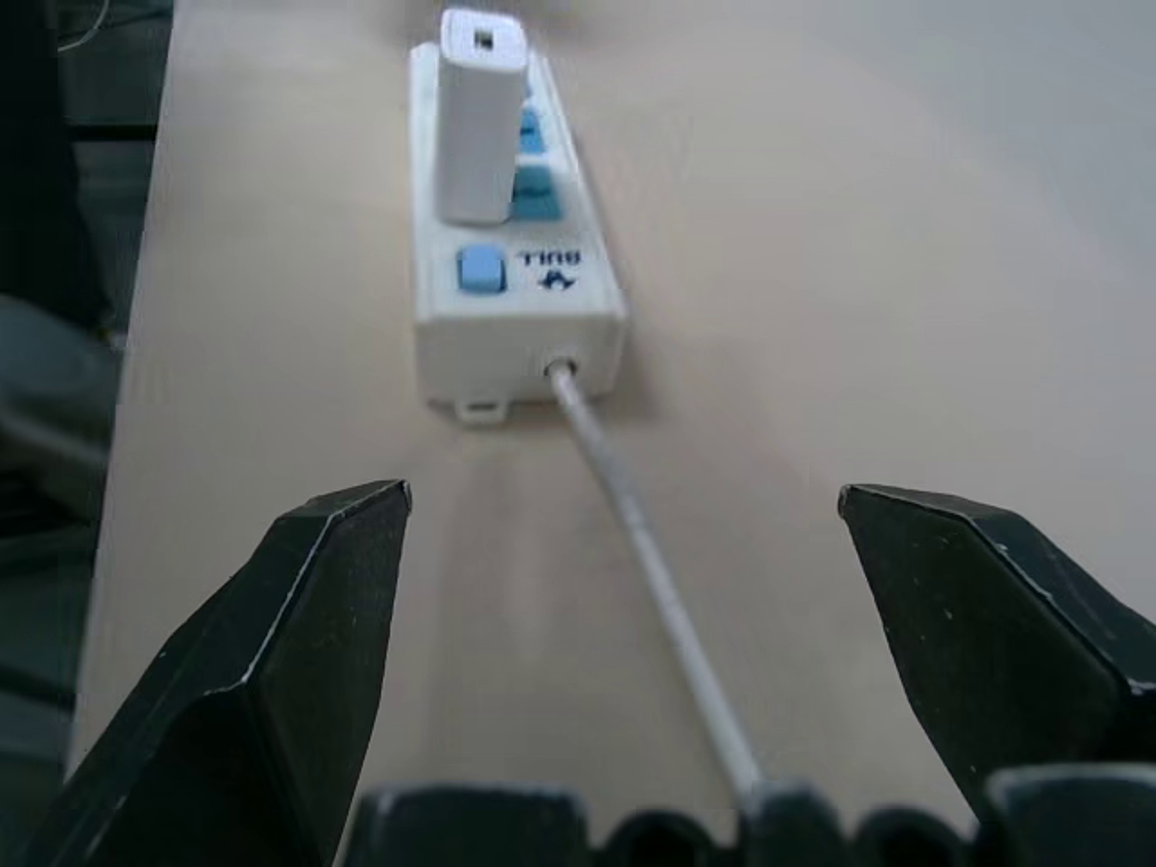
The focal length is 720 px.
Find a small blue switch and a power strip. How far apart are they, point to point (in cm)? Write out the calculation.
Small blue switch: pixel (479, 261), depth ≈ 19.6 cm
Power strip: pixel (519, 293), depth ≈ 19.4 cm
Gap in the image plane ≈ 1.5 cm
Depth gap = 19.6 − 19.4 = 0.2 cm
Distance = √(gap in the image plane² + depth gap²) = √(1.5² + 0.2²) = 1.5 cm
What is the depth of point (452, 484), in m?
0.192
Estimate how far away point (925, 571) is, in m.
0.082
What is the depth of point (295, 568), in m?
0.068
